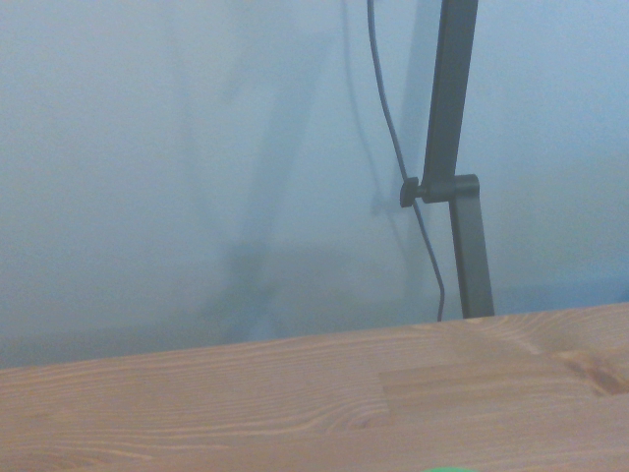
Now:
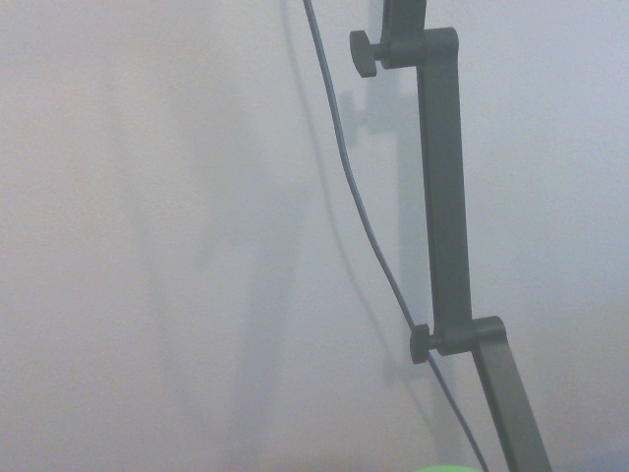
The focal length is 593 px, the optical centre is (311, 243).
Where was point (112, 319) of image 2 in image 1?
[146, 137]
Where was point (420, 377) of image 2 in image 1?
[402, 212]
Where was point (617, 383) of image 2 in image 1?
[565, 231]
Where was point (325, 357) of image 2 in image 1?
[325, 188]
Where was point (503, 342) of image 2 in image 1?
[475, 197]
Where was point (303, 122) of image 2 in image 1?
out of view
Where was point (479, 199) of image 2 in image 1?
[482, 63]
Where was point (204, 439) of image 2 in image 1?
[217, 242]
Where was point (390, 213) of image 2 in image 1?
[400, 69]
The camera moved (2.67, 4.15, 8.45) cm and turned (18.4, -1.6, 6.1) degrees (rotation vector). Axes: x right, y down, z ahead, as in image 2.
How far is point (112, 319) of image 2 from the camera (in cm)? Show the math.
Match in image 1: (146, 137)
Lens distortion: small
Without the rotation = (146, 137) rotated by (-18.4, 1.6, -6.1) degrees = (164, 346)
Shift in x = 164 - 112 = 52 px
Pixels from centre = 164 - 311 = -147 px
Depth = (focal length · move right - pixels from centre · move ahead) / shift = (593 · 2.67 - (-147) · 8.45) / 52 = (1583.31 - (-1242.15)) / 52 = 2825.46 / 52 = 54.3 cm
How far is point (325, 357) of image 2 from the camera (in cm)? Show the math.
Match in image 1: (325, 188)
Lens distortion: small
Without the rotation = (325, 188) rotated by (-18.4, 1.6, -6.1) degrees = (346, 379)
Shift in y = 379 - 357 = 22 px
Pixels from centre = 379 - 243 = 136 px
Depth = (focal length · move down - pixels from centre · move ahead) / shift = (593 · 4.15 - 136 · 8.45) / 22 = (2460.95 - 1149.2) / 22 = 1311.75 / 22 = 59.6 cm
